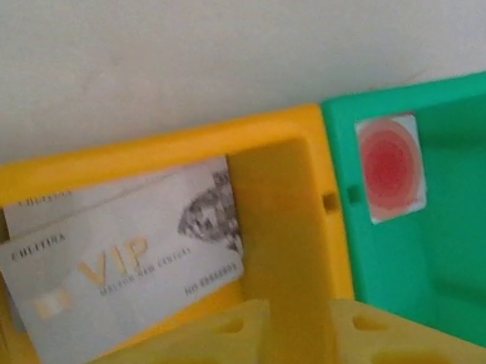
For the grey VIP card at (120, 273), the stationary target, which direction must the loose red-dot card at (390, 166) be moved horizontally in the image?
Left.
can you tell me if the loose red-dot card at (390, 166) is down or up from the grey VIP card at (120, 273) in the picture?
Up.
